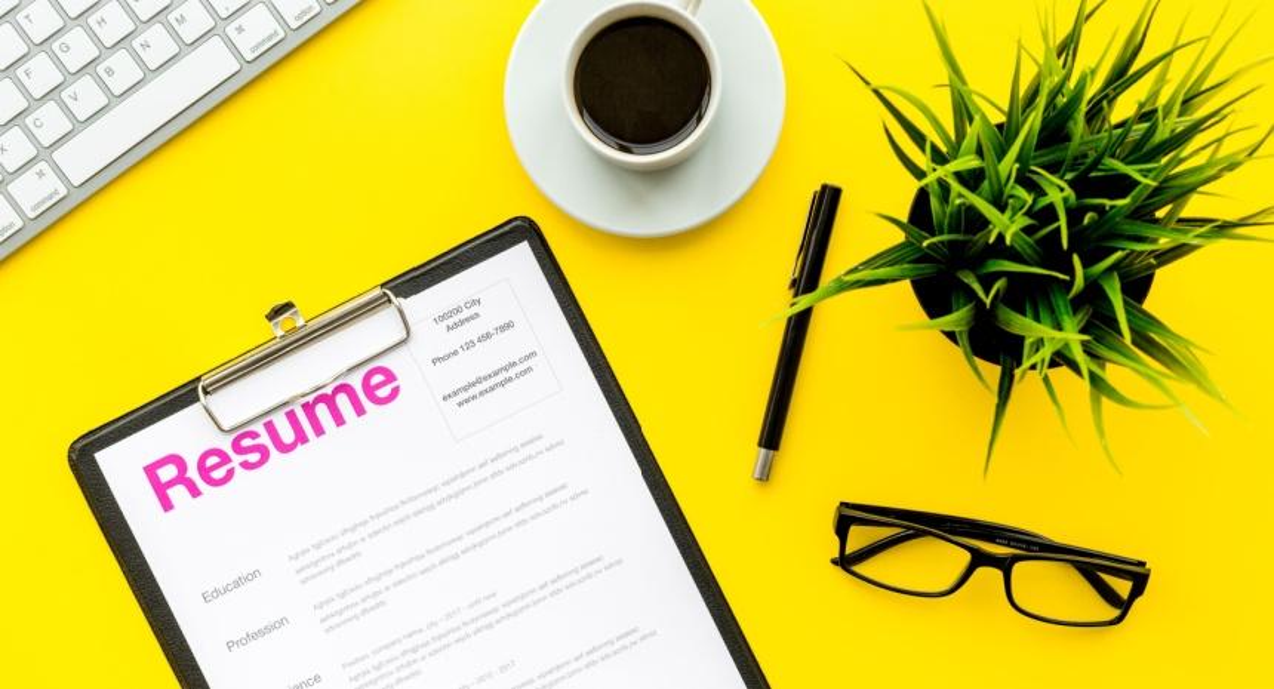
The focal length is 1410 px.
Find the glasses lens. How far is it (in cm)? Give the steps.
Location: (904, 559)
Edge pixels: (846, 547), (963, 571)
Apparent size = √((963 − 846)² + (571 − 547)²) = 119 px
True size ≈ 5.4 cm
Distance from the camera = focal length × true size ÷ apparent size = 1410 × 5.4 ÷ 119 = 64.0 cm
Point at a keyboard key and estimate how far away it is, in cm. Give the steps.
Location: (145, 110)
Edge pixels: (62, 171), (228, 51)
Apparent size = √((228 − 62)² + (171 − 51)²) = 205 px
True size ≈ 9.0 cm
Distance from the camera = focal length × true size ÷ apparent size = 1410 × 9.0 ÷ 205 = 61.9 cm
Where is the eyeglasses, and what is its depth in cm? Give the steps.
Location: (956, 559)
Edge pixels: (837, 532), (1139, 594)
Apparent size = √((1139 − 837)² + (594 − 532)²) = 308 px
True size ≈ 13.8 cm
Distance from the camera = focal length × true size ÷ apparent size = 1410 × 13.8 ÷ 308 = 63.2 cm
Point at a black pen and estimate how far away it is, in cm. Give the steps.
Location: (797, 323)
Edge pixels: (759, 480), (827, 184)
Apparent size = √((827 − 759)² + (480 − 184)²) = 304 px
True size ≈ 13.3 cm
Distance from the camera = focal length × true size ÷ apparent size = 1410 × 13.3 ÷ 304 = 61.7 cm
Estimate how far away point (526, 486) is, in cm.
61.4
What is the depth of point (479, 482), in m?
0.61
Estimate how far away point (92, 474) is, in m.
0.61
